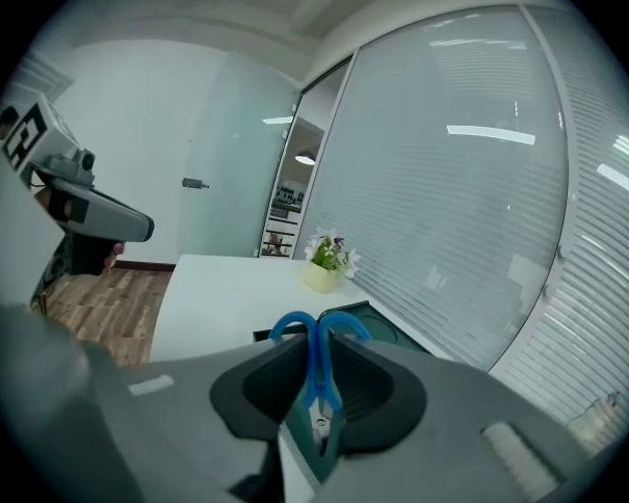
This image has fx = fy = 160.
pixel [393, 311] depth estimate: 49.2cm
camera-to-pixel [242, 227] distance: 163.9cm
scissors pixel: [318, 356]
